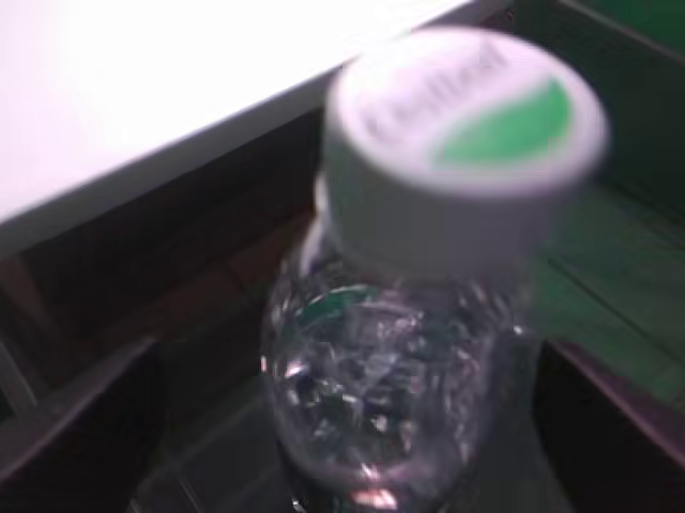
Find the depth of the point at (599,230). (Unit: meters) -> 0.535
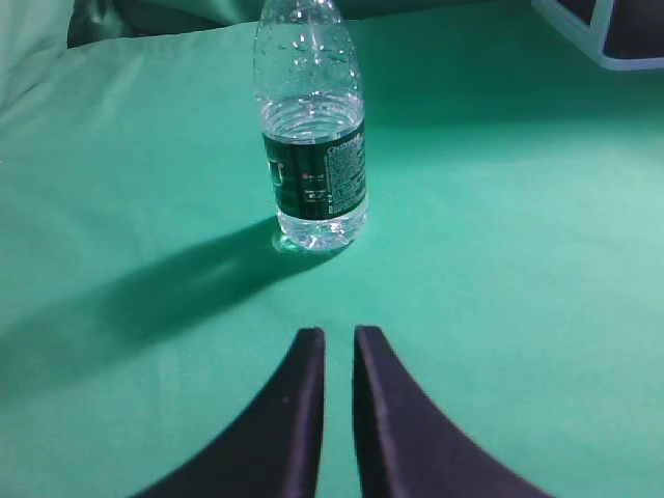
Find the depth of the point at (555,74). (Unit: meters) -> 0.519
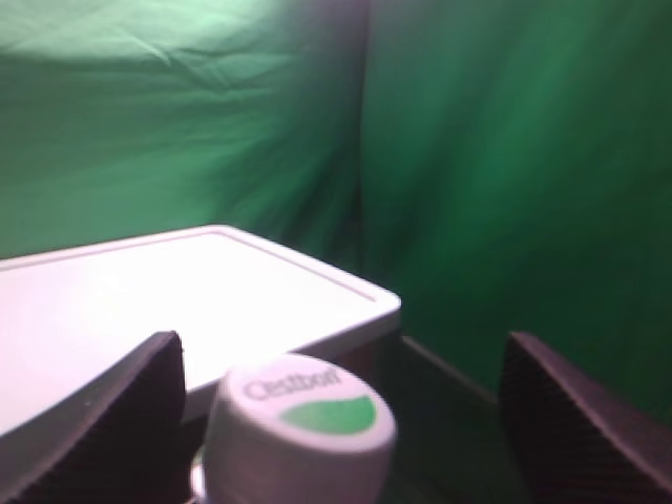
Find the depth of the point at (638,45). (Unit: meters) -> 0.370
